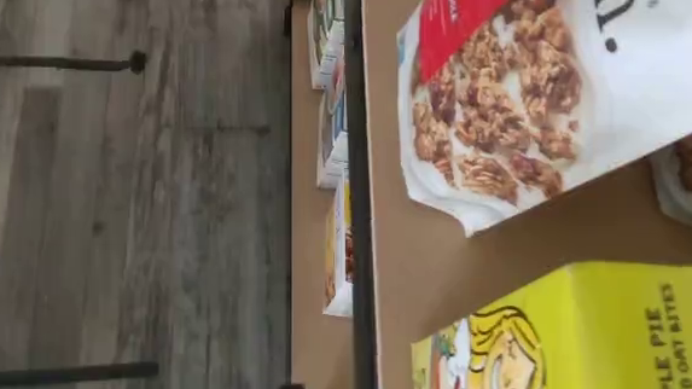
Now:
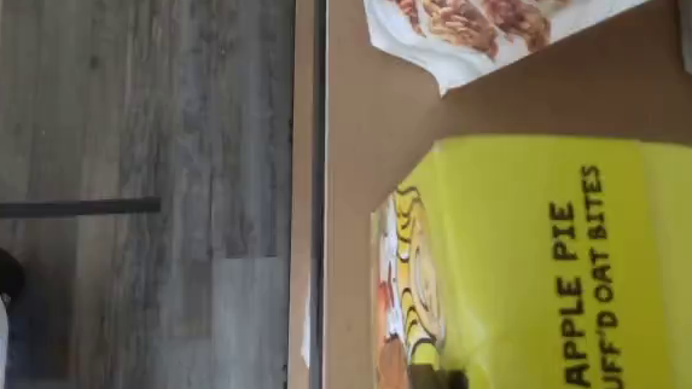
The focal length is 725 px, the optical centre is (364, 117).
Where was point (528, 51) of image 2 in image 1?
[544, 198]
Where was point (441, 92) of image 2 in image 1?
[467, 234]
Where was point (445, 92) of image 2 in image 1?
[471, 234]
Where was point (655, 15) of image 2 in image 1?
[632, 168]
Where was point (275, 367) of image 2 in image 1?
out of view
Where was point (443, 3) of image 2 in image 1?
[475, 162]
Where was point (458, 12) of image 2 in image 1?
[486, 169]
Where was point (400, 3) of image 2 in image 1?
[436, 163]
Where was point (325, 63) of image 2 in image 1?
[371, 214]
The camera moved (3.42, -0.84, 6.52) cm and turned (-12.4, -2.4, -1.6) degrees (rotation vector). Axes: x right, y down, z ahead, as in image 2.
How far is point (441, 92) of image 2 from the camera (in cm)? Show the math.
Same point in image 1: (467, 234)
Lens distortion: small
Without the rotation = (467, 234) rotated by (12.4, 2.4, 1.6) degrees = (496, 80)
Shift in x = 496 - 441 = 55 px
Pixels from centre = 496 - 364 = 132 px
Depth = (focal length × move right - pixels from centre × move ahead) / shift = (725 × 3.42 - 132 × 6.52) / 55 = (2479.5 - 860.64) / 55 = 1618.86 / 55 = 29.4 cm
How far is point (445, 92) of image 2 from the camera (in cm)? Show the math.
Same point in image 1: (471, 234)
Lens distortion: small
Without the rotation = (471, 234) rotated by (12.4, 2.4, 1.6) degrees = (500, 80)
Shift in x = 500 - 445 = 55 px
Pixels from centre = 500 - 364 = 136 px
Depth = (focal length × move right - pixels from centre × move ahead) / shift = (725 × 3.42 - 136 × 6.52) / 55 = (2479.5 - 886.72) / 55 = 1592.78 / 55 = 29.0 cm
